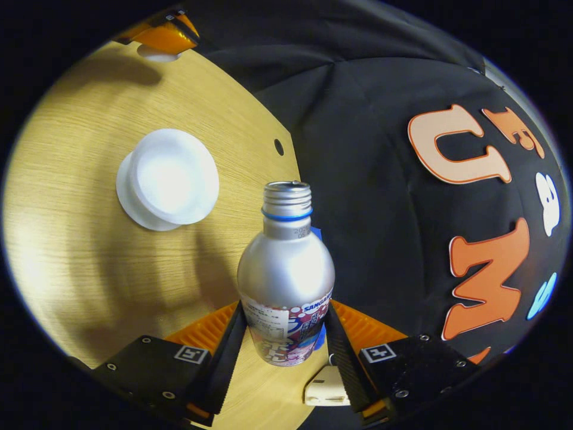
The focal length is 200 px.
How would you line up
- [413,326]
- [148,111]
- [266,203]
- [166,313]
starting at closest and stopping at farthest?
[266,203]
[166,313]
[148,111]
[413,326]

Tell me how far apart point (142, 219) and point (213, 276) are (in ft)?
0.40

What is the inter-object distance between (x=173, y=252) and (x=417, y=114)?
71.9 centimetres

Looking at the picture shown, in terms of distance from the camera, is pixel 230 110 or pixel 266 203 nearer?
pixel 266 203

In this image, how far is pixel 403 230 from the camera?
1.383 ft

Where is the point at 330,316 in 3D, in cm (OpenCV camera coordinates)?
(3.0, 7.9, 11.1)

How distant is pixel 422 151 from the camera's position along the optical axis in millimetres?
409

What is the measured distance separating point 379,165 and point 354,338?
0.51m

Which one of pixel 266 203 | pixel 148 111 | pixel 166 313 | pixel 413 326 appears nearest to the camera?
pixel 266 203

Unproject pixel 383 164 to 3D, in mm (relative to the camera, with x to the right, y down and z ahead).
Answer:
(270, -161, 468)

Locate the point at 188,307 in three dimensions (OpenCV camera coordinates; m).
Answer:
(-0.109, 0.116, 0.170)

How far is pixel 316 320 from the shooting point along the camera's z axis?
3.88 inches

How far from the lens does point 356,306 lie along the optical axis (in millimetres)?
452

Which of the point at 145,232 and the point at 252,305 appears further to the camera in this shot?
the point at 145,232

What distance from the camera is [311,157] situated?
601 mm

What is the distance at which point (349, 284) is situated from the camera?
0.48 metres

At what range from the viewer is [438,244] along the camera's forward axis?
36.0 cm

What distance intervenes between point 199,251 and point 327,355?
0.60m

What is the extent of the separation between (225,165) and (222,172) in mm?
20

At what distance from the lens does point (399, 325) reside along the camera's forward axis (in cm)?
36.0

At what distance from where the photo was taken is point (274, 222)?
0.09m

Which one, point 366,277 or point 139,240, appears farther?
point 366,277

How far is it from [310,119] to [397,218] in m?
0.49
